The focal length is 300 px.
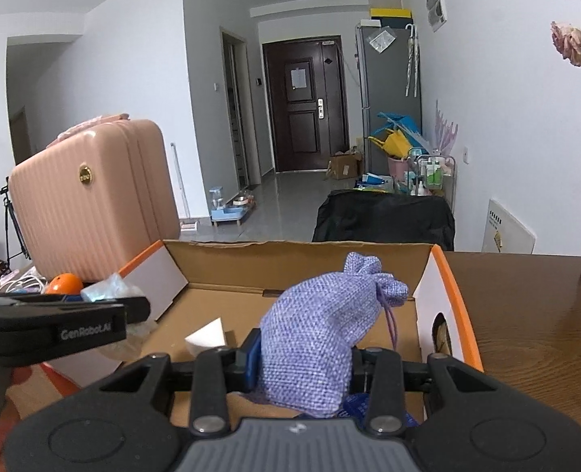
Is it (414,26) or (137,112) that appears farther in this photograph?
(137,112)

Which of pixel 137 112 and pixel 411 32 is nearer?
pixel 411 32

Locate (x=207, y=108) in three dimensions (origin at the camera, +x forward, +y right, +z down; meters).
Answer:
(2.679, -0.811, -1.252)

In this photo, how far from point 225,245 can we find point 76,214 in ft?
0.776

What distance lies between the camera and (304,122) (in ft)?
14.359

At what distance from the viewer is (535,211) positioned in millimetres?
761

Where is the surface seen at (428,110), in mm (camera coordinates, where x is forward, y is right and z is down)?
(2180, 1139, -1076)

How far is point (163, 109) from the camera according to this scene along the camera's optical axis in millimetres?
2430

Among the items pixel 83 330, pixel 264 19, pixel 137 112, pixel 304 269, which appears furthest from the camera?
pixel 264 19

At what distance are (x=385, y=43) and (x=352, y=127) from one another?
2051mm

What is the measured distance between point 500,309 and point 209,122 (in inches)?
115.12

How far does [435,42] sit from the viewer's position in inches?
65.24

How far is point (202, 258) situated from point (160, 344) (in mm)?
119

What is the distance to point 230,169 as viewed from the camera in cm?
328.5

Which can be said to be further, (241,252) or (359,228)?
(359,228)

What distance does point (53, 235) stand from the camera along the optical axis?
37.7 centimetres

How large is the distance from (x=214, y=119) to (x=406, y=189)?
77.85 inches

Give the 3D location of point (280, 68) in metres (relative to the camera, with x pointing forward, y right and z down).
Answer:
(4.098, -0.171, -2.574)

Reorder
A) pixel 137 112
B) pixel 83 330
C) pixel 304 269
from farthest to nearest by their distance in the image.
pixel 137 112 > pixel 304 269 > pixel 83 330

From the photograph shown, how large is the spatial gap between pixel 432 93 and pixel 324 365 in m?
2.488

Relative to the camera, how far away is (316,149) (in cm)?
452.2

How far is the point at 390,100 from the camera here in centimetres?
246.7

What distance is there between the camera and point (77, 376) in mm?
160
